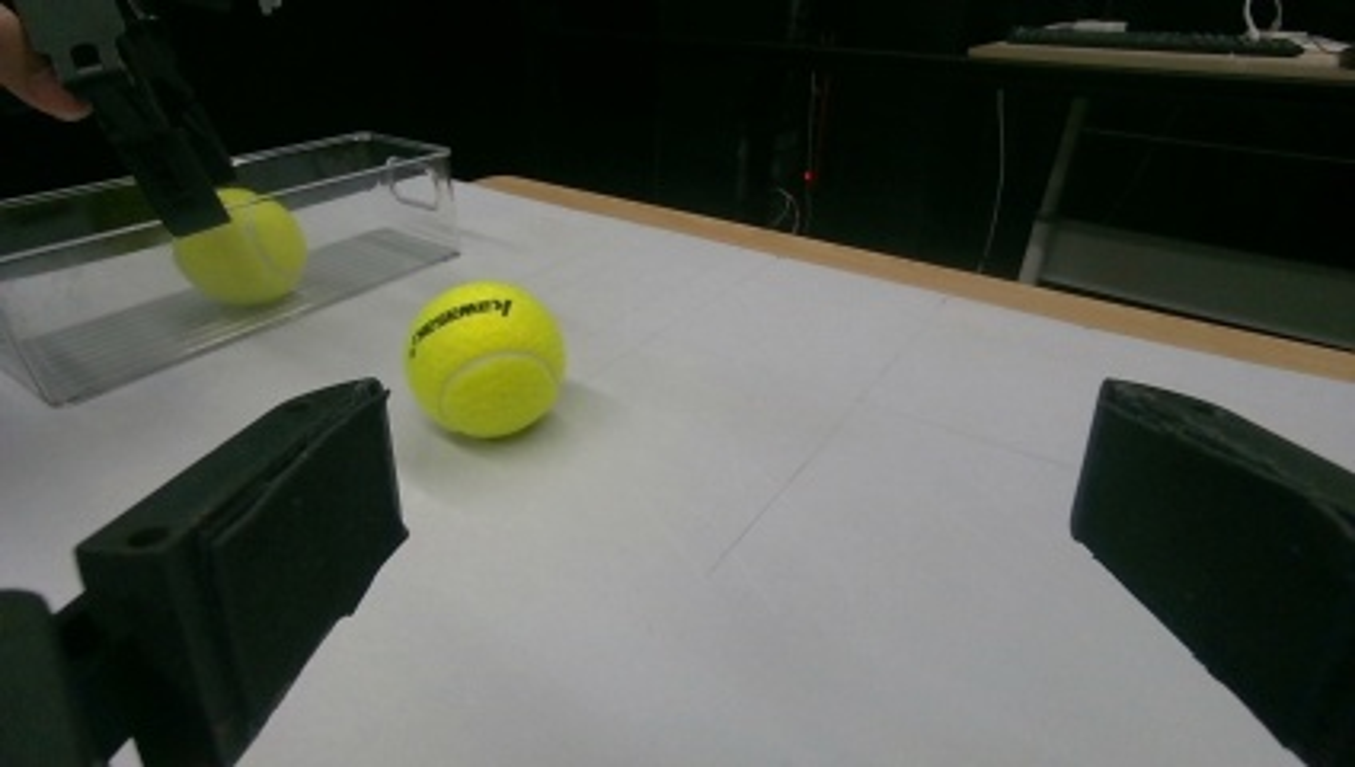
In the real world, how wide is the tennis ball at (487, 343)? Something like 6.1 centimetres.
